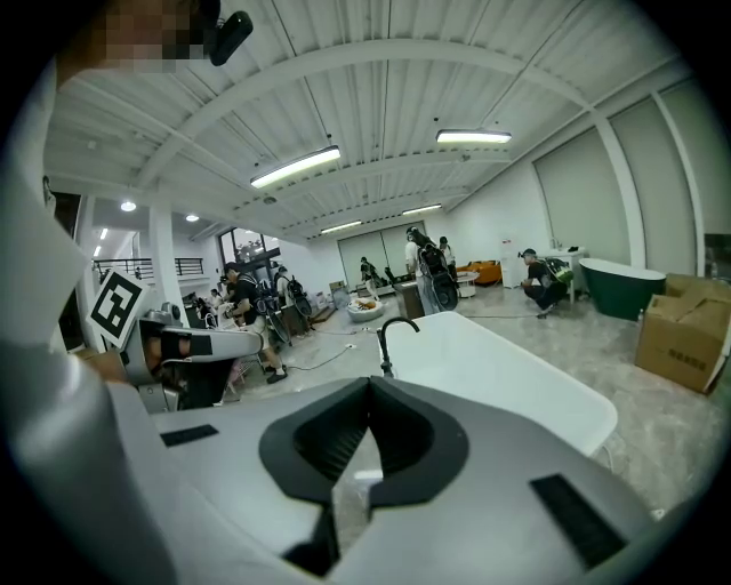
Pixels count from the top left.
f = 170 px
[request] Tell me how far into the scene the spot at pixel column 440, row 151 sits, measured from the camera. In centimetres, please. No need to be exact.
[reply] Roughly 234 cm from the viewpoint.
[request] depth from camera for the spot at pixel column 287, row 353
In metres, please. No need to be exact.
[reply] The depth is 2.90 m.
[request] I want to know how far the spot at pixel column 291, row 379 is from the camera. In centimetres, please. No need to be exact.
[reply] Around 197 cm.
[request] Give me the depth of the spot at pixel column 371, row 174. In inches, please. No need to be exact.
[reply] Estimated at 100 in.
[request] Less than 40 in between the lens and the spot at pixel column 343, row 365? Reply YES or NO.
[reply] NO.
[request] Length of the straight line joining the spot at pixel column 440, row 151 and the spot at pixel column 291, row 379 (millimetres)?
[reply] 4201 mm
